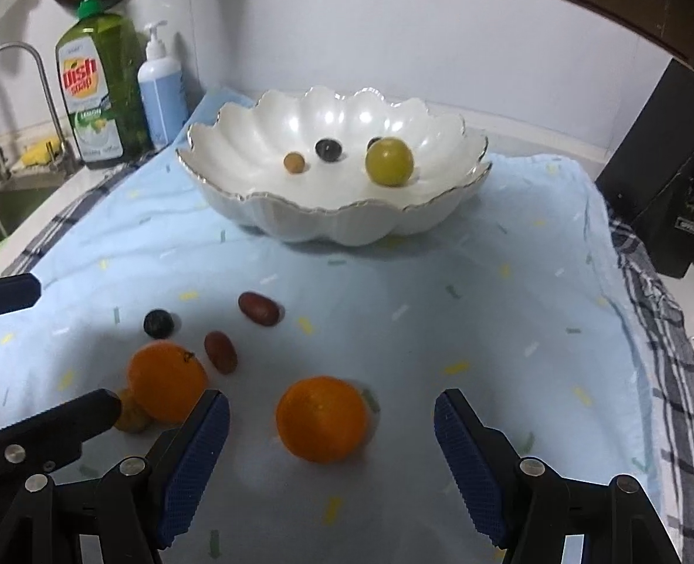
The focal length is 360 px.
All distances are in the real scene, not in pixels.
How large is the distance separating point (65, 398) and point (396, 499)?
0.216 metres

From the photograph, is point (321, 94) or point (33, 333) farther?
point (321, 94)

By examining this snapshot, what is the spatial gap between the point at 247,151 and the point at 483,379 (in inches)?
13.04

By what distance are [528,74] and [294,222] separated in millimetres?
374

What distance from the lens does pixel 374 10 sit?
346mm

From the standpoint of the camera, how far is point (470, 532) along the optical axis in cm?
14.3

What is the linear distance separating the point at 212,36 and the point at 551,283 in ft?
1.633

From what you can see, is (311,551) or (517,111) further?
(517,111)

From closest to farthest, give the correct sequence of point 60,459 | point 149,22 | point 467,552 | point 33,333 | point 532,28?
1. point 60,459
2. point 467,552
3. point 33,333
4. point 532,28
5. point 149,22

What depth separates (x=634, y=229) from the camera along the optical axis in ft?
1.061

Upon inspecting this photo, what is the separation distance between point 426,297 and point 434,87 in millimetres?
307

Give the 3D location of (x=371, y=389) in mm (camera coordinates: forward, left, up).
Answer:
(202, -14, -62)

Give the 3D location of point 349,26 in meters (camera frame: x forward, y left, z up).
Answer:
(0.365, -0.007, 0.314)

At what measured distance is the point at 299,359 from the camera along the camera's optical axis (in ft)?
0.706

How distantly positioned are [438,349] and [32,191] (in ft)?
2.230

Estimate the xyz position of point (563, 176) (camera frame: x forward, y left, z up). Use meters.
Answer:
(0.374, -0.266, 0.130)

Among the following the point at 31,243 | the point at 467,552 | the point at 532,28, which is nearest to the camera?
the point at 467,552

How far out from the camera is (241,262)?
0.275 m

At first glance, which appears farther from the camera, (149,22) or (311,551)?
(149,22)

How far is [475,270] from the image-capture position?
0.279 metres

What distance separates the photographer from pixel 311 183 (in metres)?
0.354

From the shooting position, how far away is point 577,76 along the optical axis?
0.346 metres

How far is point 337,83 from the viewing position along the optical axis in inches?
16.66
